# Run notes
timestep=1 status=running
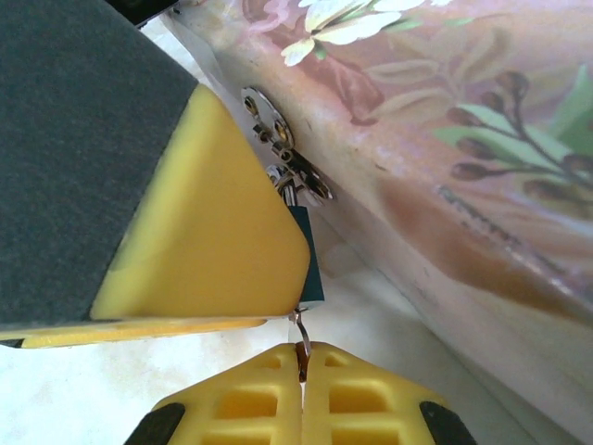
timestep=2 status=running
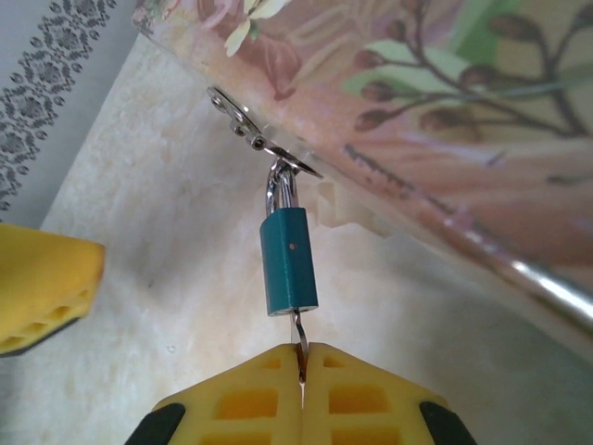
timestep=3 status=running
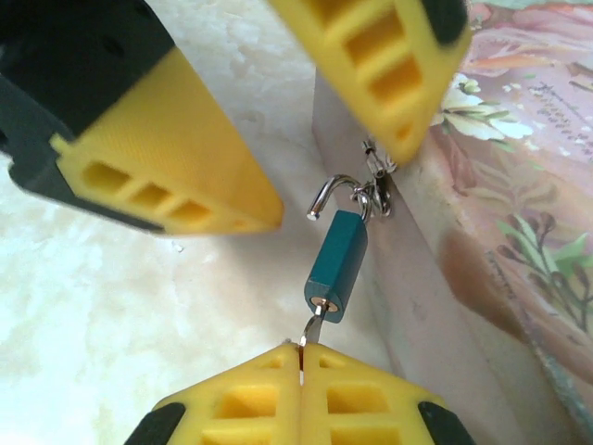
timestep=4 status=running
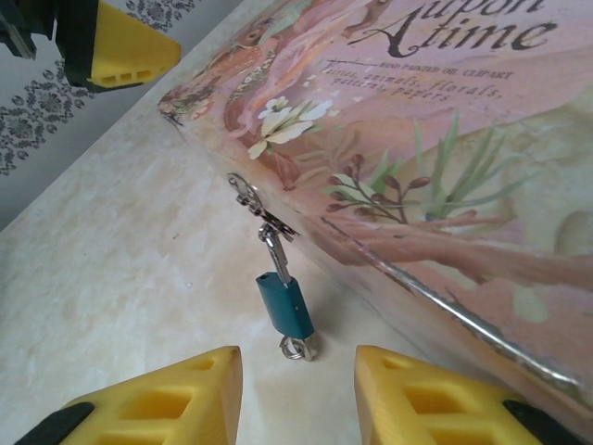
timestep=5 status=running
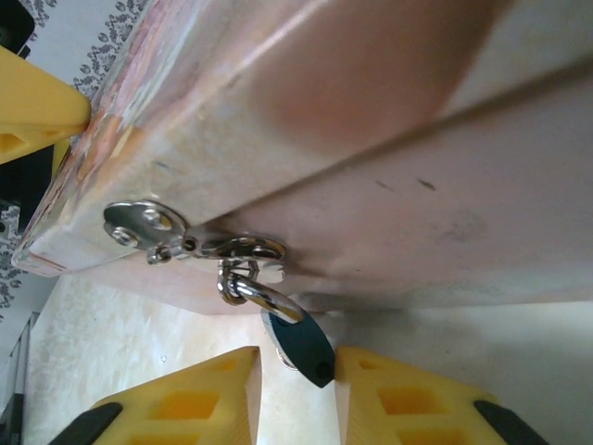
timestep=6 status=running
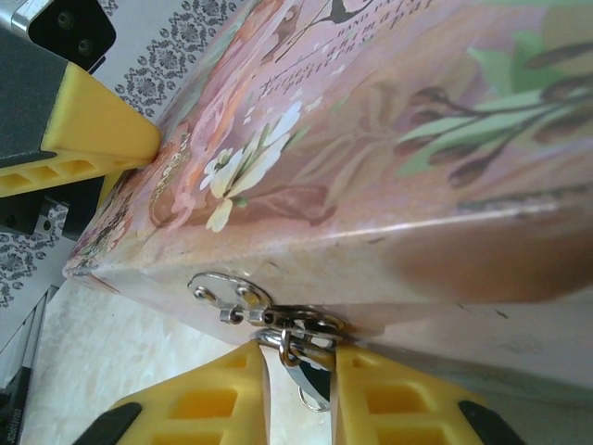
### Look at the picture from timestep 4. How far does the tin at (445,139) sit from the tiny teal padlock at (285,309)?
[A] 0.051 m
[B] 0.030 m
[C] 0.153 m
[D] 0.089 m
D

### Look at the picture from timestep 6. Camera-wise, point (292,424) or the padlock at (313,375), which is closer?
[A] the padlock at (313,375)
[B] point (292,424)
A

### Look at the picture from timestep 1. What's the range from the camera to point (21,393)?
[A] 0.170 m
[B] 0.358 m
A

